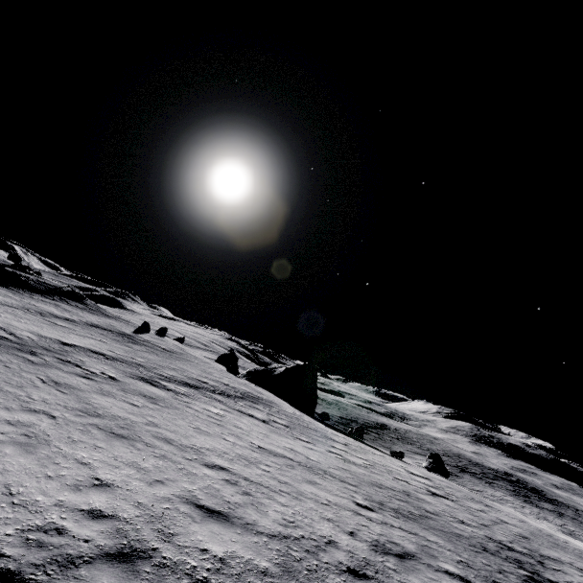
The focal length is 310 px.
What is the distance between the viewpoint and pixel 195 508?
7.26 m

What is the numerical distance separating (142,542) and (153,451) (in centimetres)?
413

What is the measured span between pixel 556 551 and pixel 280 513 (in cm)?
1571

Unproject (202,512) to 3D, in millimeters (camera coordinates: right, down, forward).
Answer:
(-2083, 5224, 7218)

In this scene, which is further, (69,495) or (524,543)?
(524,543)

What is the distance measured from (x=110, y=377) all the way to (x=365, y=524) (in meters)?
13.6

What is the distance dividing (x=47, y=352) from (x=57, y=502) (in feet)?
43.5

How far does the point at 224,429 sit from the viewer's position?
14.5 metres

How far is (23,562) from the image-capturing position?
14.4 feet

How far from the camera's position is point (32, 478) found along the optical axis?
6192 millimetres

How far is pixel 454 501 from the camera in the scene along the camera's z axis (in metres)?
16.8

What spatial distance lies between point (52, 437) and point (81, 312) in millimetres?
36826

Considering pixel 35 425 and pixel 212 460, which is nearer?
pixel 35 425

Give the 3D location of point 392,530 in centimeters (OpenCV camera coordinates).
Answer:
(341, 807, 1023)

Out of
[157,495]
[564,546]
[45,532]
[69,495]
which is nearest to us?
[45,532]

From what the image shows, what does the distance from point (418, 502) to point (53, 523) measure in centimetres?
1479

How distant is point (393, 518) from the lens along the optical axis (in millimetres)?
11350

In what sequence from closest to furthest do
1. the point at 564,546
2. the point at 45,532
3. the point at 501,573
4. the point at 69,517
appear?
the point at 45,532 < the point at 69,517 < the point at 501,573 < the point at 564,546

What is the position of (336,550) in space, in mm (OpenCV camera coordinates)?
(1140, 6611, 7748)

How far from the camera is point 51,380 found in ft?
40.0

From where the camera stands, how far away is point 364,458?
19128 mm

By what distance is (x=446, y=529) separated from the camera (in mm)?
12210

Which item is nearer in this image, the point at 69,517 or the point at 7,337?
the point at 69,517
